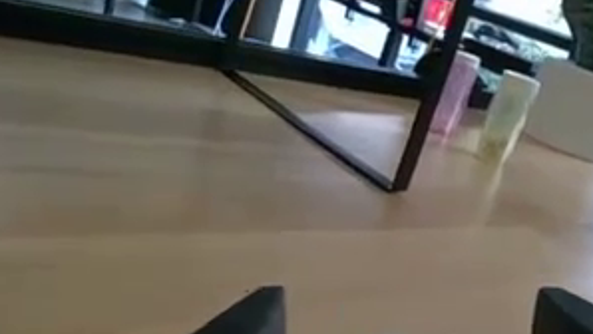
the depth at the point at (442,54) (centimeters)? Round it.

30 cm.

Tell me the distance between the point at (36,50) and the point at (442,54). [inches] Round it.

9 in.

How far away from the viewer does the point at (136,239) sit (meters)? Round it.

0.21 m.

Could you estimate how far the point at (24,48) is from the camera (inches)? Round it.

15 in.

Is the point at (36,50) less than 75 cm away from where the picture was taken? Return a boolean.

True

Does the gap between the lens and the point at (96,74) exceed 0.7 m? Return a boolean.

False

